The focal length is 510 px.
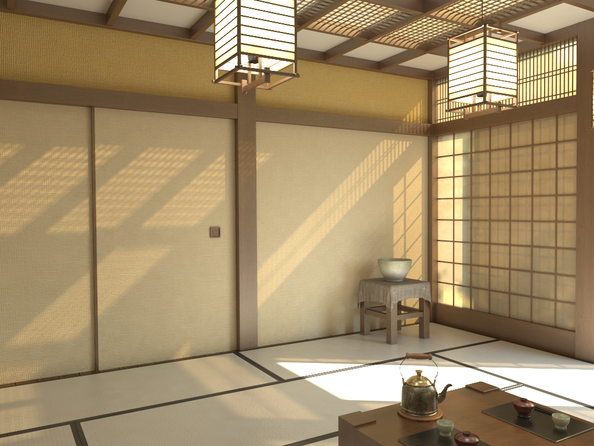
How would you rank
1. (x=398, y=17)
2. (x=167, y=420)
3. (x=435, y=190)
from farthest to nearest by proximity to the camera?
(x=435, y=190)
(x=398, y=17)
(x=167, y=420)

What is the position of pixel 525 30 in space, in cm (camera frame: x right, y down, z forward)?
(209, -176, 470)

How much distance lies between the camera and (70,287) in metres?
4.29

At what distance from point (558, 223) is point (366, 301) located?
203 cm

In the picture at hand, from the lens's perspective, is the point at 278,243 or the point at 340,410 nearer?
the point at 340,410

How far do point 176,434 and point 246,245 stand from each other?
7.02ft

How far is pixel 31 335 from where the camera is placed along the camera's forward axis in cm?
415

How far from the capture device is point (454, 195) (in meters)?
5.96

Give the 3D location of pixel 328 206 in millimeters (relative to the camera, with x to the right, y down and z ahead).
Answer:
(332, -177, 5503)

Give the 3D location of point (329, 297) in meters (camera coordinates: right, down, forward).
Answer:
(0.35, 0.80, 5.54)

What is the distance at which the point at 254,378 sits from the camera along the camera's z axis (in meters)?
4.13

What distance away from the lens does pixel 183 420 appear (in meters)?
3.30

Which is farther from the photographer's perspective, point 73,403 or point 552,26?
point 552,26

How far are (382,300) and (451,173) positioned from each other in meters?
1.82

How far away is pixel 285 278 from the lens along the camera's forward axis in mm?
5261

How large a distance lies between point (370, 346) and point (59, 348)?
2812mm

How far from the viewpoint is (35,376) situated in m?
4.17

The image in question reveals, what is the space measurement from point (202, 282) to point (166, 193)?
895 mm

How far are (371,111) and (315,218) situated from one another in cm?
140

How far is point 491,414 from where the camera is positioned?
251 cm

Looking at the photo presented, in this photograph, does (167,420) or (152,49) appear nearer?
(167,420)

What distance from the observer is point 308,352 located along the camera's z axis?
16.0 feet

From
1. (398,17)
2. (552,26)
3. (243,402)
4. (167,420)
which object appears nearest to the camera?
(167,420)
